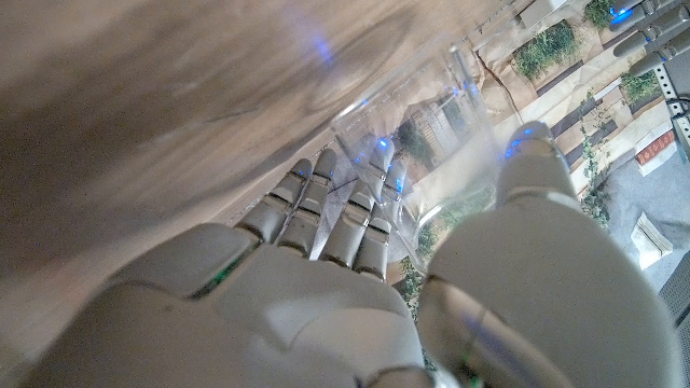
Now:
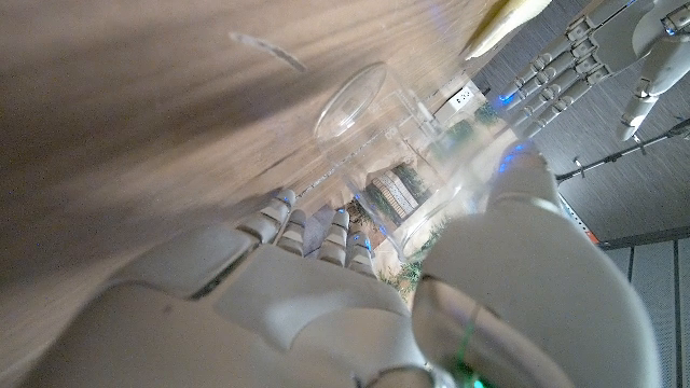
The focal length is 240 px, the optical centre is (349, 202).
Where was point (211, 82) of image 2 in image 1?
[144, 172]
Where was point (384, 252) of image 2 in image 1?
[419, 190]
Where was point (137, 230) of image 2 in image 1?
[148, 236]
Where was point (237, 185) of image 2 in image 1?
[233, 182]
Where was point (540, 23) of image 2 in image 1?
out of view
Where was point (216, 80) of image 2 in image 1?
[148, 169]
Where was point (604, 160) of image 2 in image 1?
out of view
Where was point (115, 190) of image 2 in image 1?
[107, 238]
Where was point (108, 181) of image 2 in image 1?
[96, 239]
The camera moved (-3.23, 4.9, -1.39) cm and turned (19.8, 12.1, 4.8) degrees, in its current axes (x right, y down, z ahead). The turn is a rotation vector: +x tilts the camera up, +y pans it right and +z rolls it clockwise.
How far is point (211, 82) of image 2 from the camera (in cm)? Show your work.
Match in image 1: (144, 172)
Lens distortion: small, but non-square pixels can throw off triangulation
Estimated depth ≈ 6.6 cm
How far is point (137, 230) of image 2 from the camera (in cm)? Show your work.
Match in image 1: (148, 236)
Lens distortion: small
Corrected for the turn = (148, 236) rotated by (-19.8, -12.1, -4.8) degrees = (4, 382)
Parallax in y = 382 − 230 = 152 px
Pixels from centre = 382 − 202 = 180 px
Depth = (focal length × move down − pixels from centre × move ahead) ÷ parallax = (240 × 4.9 − 180 × (-1.39)) ÷ 152 = (1176 − (-250.2)) ÷ 152 = 1426.2 ÷ 152 = 9.4 cm
